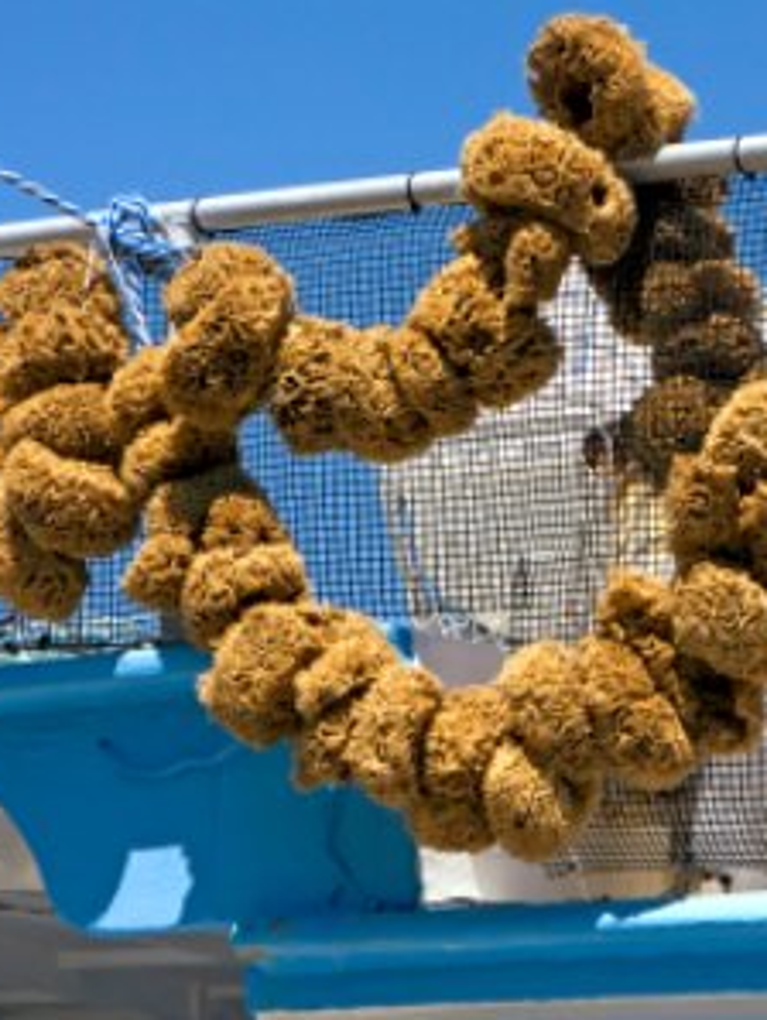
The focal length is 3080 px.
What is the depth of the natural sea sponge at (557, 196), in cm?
543.0
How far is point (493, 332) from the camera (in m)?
5.43
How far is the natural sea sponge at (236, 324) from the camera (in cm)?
550.8
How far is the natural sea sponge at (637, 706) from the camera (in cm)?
515.6
